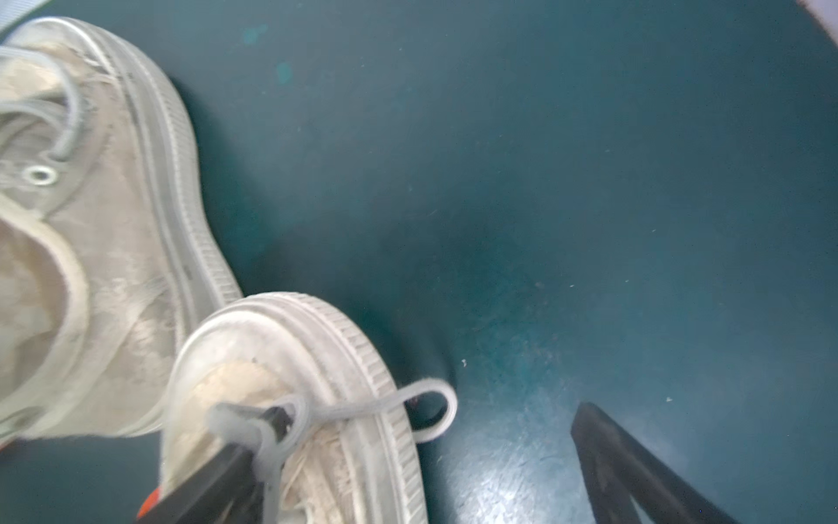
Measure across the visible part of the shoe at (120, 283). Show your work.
Physical span ≈ 21.4 cm
Endpoints: (120, 39), (120, 435)
Span in pixels = 435 − 39 = 396 px
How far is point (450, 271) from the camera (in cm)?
18.0
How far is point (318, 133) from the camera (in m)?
0.204
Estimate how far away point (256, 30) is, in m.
0.222
